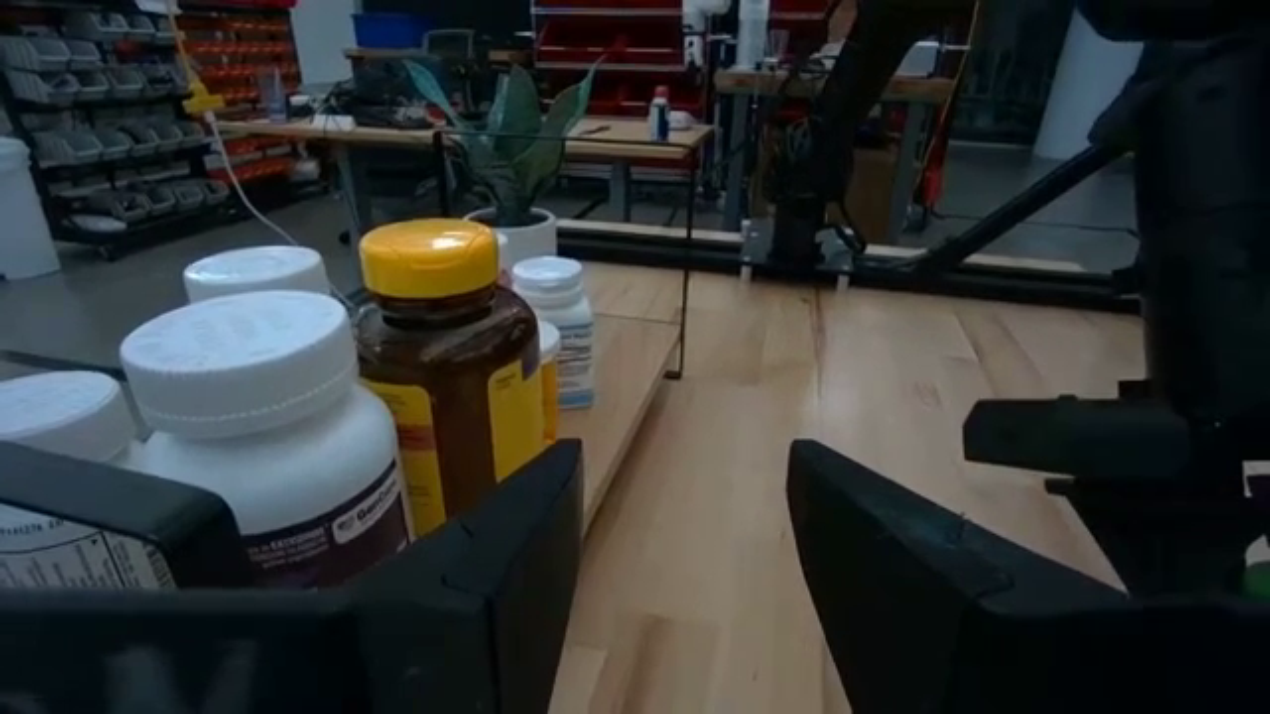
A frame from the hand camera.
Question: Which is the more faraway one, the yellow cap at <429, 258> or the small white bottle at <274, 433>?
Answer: the yellow cap

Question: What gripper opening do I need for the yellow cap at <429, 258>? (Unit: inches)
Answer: ~1.7 inches

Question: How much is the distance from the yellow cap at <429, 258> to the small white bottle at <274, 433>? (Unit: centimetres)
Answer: ~7.4 centimetres

